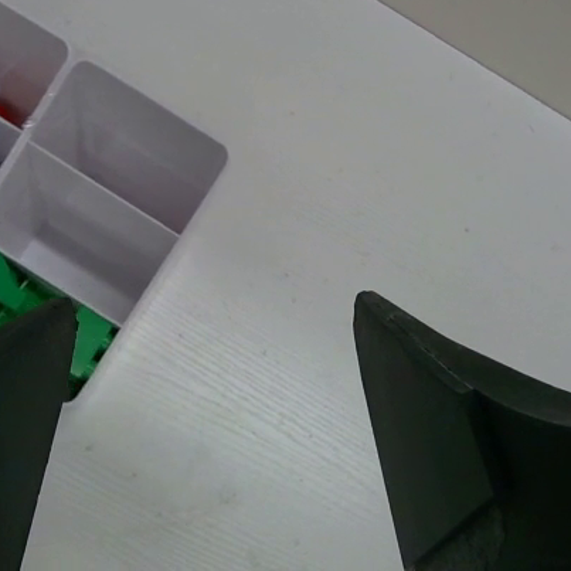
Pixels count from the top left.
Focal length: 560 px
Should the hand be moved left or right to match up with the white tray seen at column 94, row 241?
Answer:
left
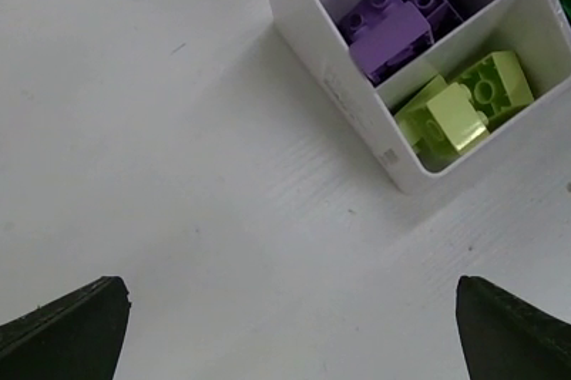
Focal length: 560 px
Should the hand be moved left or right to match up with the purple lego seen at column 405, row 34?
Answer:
right
